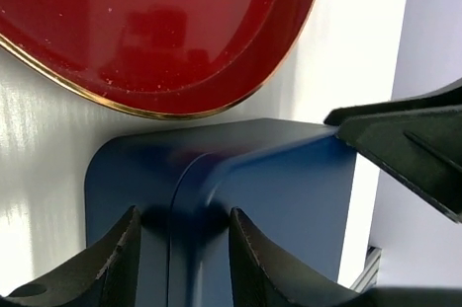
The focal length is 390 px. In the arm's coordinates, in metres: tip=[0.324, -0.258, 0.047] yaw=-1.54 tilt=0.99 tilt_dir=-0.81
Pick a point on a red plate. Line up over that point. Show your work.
Red plate: at (153, 24)
Spot straight below the gripper: (182, 219)
Offset right in the picture ≈ 0.027 m (measured in the arm's xy plane; from this camera angle, the point appears left of the landing spot)
Offset up in the picture ≈ 0.074 m
Picture right, in the arm's axes = (cos(yaw), sin(yaw)) = (cos(-1.54), sin(-1.54)) = (0.031, -1.000)
Picture up, in the arm's axes = (-sin(yaw), cos(yaw)) = (1.000, 0.031)
Move = offset right · picture right + offset up · picture up = 0.027 · (0.031, -1.000) + 0.074 · (1.000, 0.031) = (0.075, -0.025) m
New position = tip + move = (0.324, -0.258) + (0.075, -0.025) = (0.399, -0.283) m
Distance to move = √(0.075² + (-0.025)²) = 0.079 m
Lined up to begin with (within 0.02 m)? 0.079 ≥ 0.02, so no
